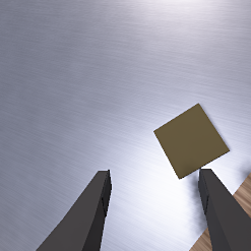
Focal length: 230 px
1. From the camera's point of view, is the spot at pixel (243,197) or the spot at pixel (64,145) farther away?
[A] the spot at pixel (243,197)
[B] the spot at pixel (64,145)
B
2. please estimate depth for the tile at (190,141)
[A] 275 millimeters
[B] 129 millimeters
A
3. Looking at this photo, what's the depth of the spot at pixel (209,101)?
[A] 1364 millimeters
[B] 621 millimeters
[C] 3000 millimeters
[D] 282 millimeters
D
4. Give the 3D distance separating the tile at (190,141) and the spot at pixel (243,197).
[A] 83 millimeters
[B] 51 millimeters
A
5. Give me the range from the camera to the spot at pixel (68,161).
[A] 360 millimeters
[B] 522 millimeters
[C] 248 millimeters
A
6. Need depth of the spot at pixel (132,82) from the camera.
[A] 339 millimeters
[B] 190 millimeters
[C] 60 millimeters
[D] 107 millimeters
A
